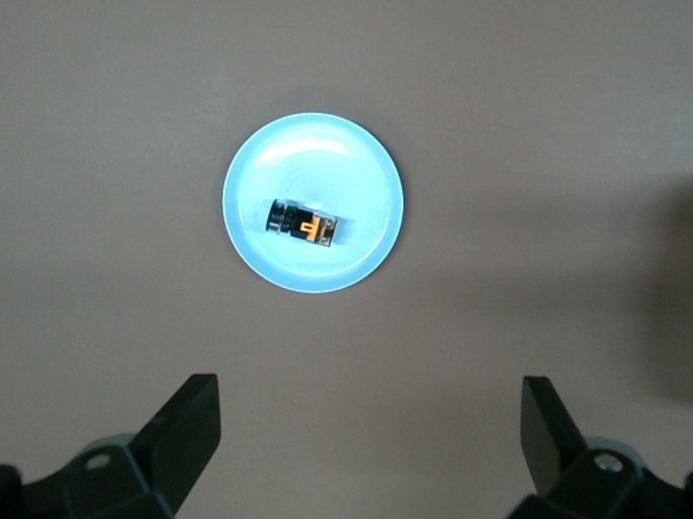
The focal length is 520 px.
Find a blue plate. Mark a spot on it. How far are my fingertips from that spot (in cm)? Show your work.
Where the fingertips would meet: pixel (370, 404), depth ≈ 16.4 cm
Blue plate: pixel (316, 161), depth ≈ 54.0 cm
Ahead = object depth − fingertip depth = 54.0 − 16.4 = 37.6 cm
Right of the fingertips ≈ -8.0 cm
Down from the fingertips ≈ -11.4 cm
Distance = √(ahead² + right² + down²) = √(37.6² + (-8.0)² + (-11.4)²) = 40.1 cm
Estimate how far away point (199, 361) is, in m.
0.561
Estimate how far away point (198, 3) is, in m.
0.531
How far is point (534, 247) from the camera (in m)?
0.551
